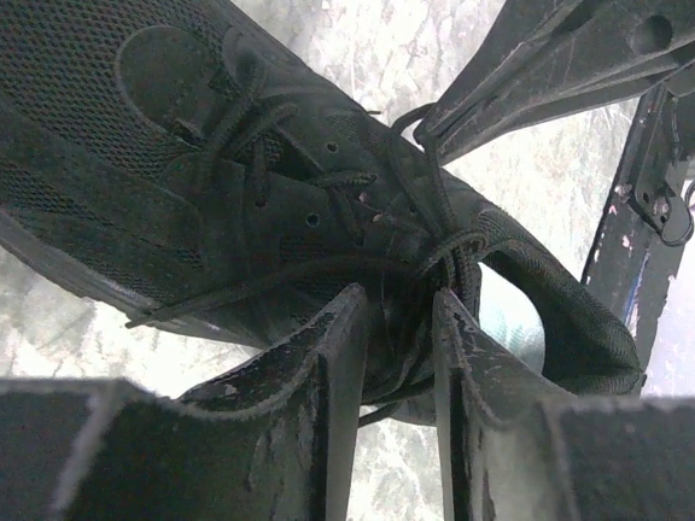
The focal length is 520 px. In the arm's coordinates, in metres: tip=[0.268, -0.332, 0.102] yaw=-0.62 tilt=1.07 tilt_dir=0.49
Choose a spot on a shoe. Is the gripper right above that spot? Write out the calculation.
Shoe: at (171, 168)
Spot straight below the gripper: (398, 295)
Gap right in the picture ≈ -0.055 m
Gap up in the picture ≈ 0.033 m
Picture right, in the arm's axes = (cos(yaw), sin(yaw)) = (cos(-0.62), sin(-0.62)) = (0.814, -0.581)
Picture up, in the arm's axes = (-sin(yaw), cos(yaw)) = (0.581, 0.814)
Move = gap right × picture right + gap up × picture up = -0.055 × (0.814, -0.581) + 0.033 × (0.581, 0.814) = (-0.026, 0.059) m
New position = tip + move = (0.268, -0.332) + (-0.026, 0.059) = (0.242, -0.273) m
Distance to move = √((-0.026)² + 0.059²) = 0.064 m
Lined up (within 0.02 m)? 0.064 ≥ 0.02, so no
